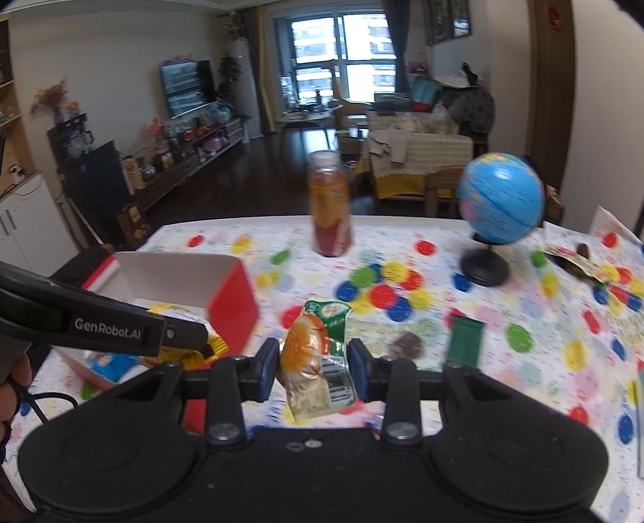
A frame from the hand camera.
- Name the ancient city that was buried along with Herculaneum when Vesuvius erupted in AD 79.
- Pompeii
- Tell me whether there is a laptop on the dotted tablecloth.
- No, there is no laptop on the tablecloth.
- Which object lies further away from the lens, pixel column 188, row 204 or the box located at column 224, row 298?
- pixel column 188, row 204
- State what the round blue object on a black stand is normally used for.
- Showing the world's geography
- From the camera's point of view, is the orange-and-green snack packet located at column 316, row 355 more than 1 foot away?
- no
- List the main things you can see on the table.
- On the table are a globe, a bottle, an open box with packets in it, a snack packet held in the gripper, and a few other small wrapped items.
